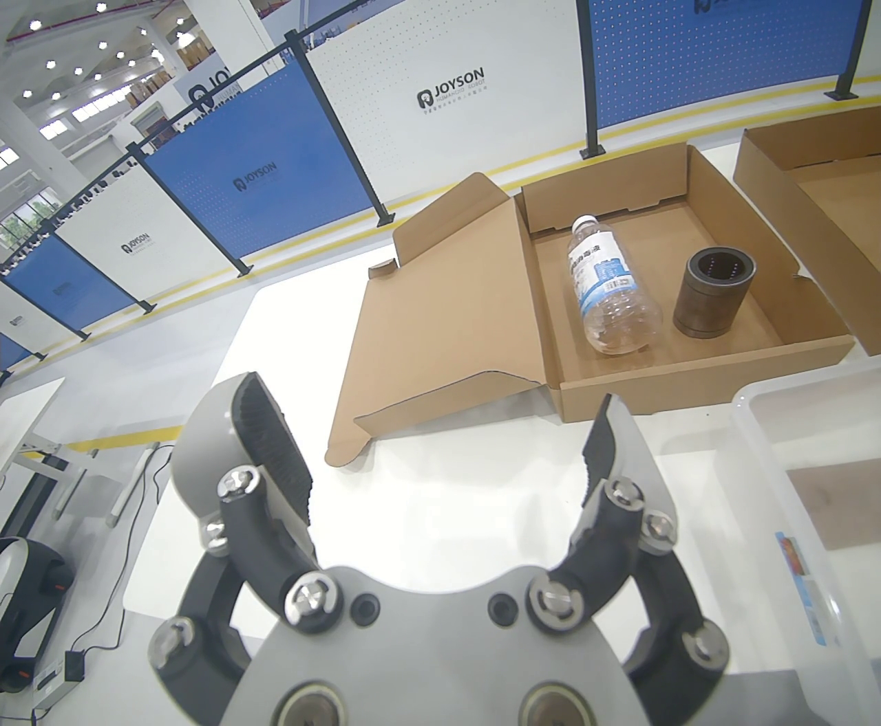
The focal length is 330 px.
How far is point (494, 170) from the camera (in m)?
2.21
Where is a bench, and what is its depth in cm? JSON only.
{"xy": [482, 467], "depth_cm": 32.0}
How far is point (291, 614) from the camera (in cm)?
5.5
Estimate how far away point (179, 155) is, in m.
2.23
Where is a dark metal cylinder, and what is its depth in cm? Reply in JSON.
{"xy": [712, 291], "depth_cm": 26.4}
